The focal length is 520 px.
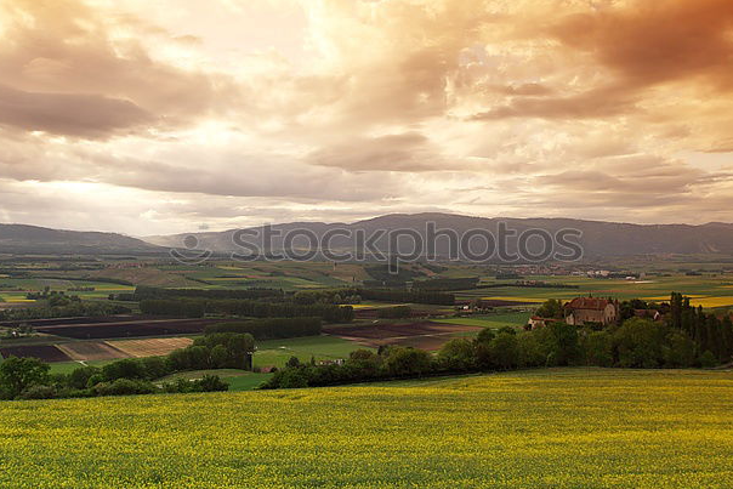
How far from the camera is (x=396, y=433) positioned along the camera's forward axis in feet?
105

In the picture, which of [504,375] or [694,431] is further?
[504,375]

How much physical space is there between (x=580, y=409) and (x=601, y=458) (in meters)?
14.9

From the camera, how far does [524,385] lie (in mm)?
53605

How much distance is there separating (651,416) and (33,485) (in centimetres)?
3834

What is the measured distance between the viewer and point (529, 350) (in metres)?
72.4

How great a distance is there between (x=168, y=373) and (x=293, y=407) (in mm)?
39501

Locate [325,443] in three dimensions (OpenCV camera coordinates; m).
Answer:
(-2.24, 11.28, 29.17)

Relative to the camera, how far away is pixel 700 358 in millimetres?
74051

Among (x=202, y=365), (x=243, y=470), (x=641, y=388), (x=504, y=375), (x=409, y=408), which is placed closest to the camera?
(x=243, y=470)

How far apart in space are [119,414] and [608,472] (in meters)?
31.0

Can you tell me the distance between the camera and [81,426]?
32722mm

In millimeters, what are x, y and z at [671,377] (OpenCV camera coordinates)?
(34813, 15489, 58671)

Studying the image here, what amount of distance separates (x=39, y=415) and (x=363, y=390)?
26384 mm

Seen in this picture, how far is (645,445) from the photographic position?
96.1 ft

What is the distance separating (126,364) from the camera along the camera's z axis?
6800 cm

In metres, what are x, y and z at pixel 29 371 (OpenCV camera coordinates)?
(-35.76, 13.84, 56.22)

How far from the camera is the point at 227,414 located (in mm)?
37622

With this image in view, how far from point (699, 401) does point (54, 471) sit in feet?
156

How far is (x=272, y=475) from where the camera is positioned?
2340 cm

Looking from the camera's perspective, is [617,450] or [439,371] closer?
[617,450]

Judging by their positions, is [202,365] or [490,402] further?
[202,365]

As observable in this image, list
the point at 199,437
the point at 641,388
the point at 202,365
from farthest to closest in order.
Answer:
the point at 202,365, the point at 641,388, the point at 199,437
